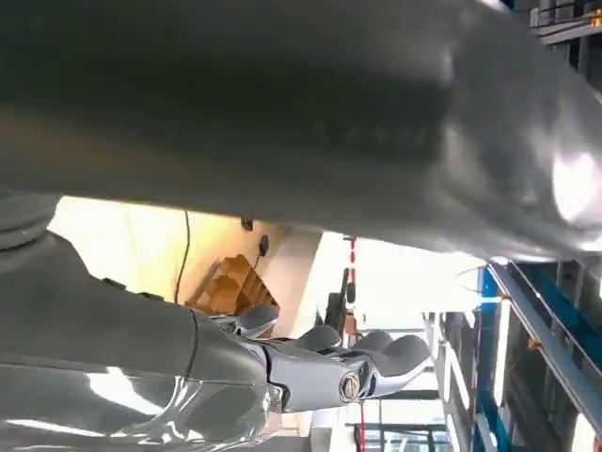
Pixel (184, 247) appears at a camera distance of 83.7 cm.
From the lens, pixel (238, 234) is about 114.4 cm away.
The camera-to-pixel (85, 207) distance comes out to 54.4 cm.
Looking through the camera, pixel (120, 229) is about 62.1 cm away.
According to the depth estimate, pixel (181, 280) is 82.8 cm from the camera.
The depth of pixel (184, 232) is 83.3 cm.
